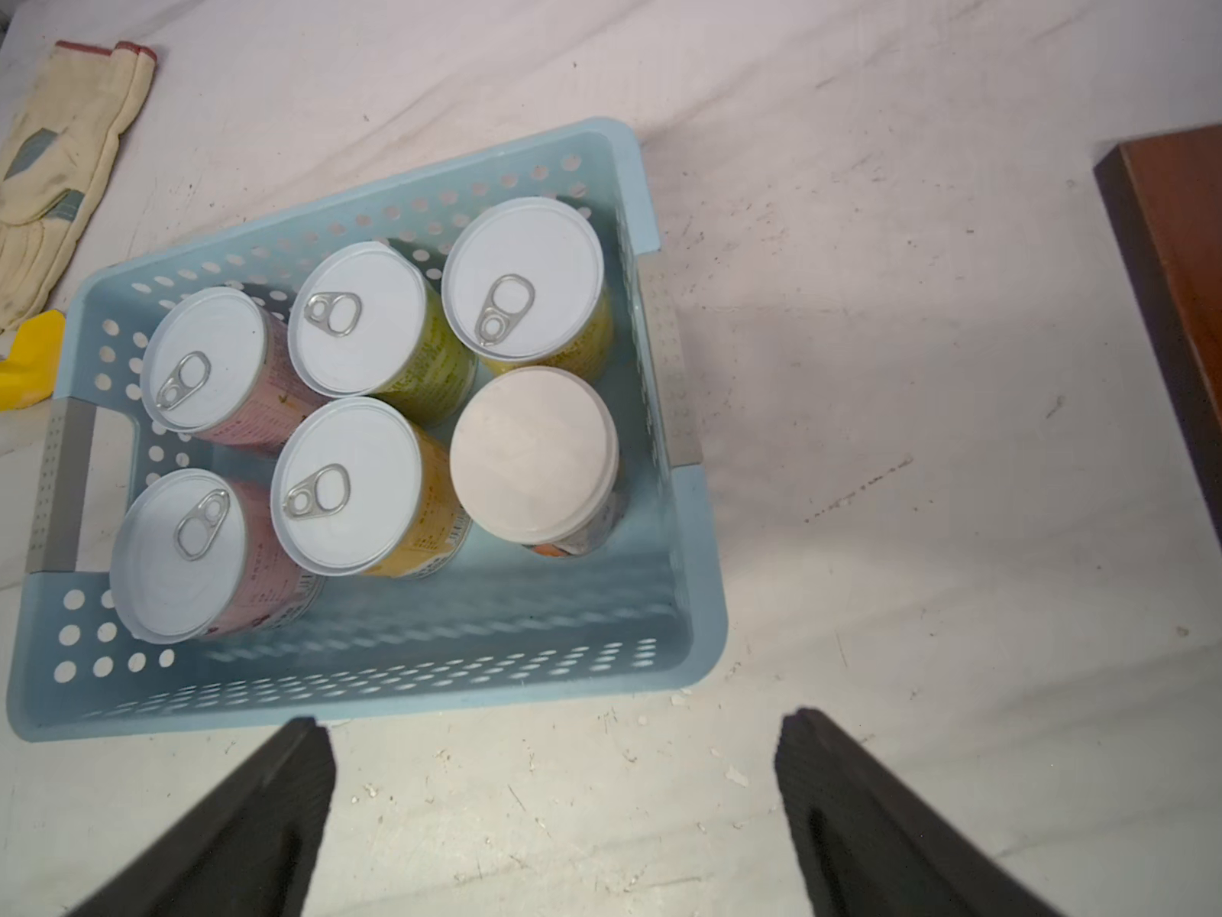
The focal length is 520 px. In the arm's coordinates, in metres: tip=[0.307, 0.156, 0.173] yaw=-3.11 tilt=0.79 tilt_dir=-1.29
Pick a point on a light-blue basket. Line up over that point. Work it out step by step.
Light-blue basket: pixel (520, 625)
Going straight down, the gripper lands at: (608, 688)
Offset right in the picture ~ -0.055 m
Offset up in the picture ~ 0.017 m
Picture right, in the arm's axes = (cos(yaw), sin(yaw)) = (cos(-3.11), sin(-3.11)) = (-1.000, -0.032)
Picture up, in the arm's axes = (-sin(yaw), cos(yaw)) = (0.032, -1.000)
Move = offset right * picture right + offset up * picture up = -0.055 * (-1.000, -0.032) + 0.017 * (0.032, -1.000) = (0.056, -0.015) m
New position = tip + move = (0.307, 0.156) + (0.056, -0.015) = (0.363, 0.141) m
Distance to move = sqrt(0.056**2 + (-0.015)**2) = 0.058 m
Already lined up (within 0.02 m)? 0.058 >= 0.02, so no
